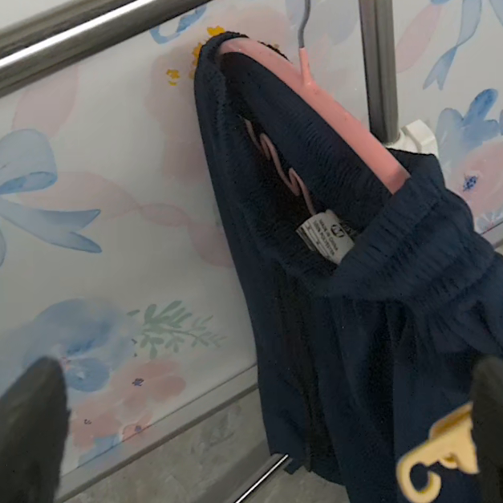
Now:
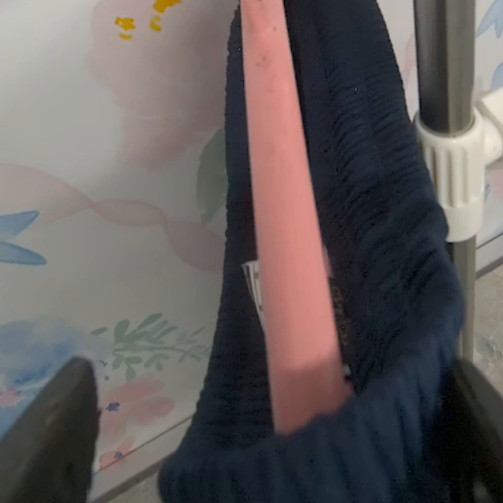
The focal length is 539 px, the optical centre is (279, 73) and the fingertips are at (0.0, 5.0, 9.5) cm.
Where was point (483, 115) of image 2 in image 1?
[408, 133]
